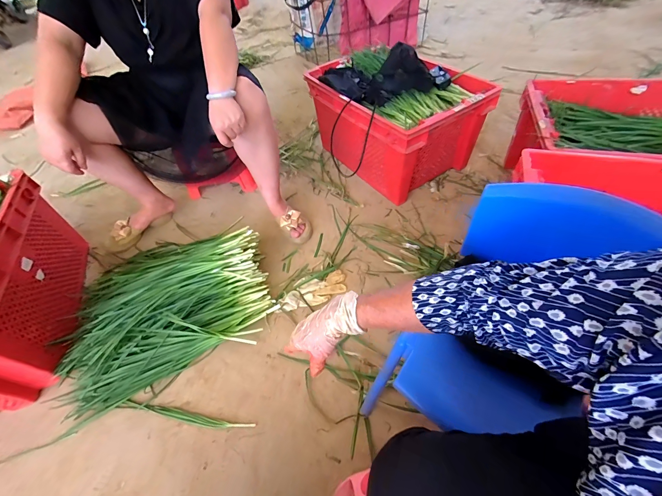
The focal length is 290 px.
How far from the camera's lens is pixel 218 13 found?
723mm

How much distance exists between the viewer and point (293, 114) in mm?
1682

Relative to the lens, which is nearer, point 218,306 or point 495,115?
point 218,306

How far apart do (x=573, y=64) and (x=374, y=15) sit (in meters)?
1.190

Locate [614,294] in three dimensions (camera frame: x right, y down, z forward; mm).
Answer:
(189, 31, 195)

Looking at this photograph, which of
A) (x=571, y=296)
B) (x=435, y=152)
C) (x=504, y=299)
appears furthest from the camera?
(x=435, y=152)

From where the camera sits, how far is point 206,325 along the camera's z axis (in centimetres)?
79.0

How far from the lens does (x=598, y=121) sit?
33.92 inches

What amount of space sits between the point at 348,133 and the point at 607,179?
77.4 cm

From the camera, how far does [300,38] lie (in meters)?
2.155

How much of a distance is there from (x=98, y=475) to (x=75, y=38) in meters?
1.059

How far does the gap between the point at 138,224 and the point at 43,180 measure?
2.364 ft

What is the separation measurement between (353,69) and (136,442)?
1.316 m

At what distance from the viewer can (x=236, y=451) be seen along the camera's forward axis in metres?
0.657

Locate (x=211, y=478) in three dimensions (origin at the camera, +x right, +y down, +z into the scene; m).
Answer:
(-0.257, 0.497, 0.630)

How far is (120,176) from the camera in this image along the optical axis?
933 millimetres

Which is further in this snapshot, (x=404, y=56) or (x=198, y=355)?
(x=404, y=56)

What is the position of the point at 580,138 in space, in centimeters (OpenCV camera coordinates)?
(68.7, -30.1, 80.7)

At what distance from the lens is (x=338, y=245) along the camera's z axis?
3.340ft

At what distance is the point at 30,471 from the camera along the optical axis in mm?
659

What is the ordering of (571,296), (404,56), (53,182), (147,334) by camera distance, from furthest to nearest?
(53,182) > (404,56) > (147,334) > (571,296)

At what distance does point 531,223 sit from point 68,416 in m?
1.093

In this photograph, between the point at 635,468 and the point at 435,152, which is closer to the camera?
the point at 635,468
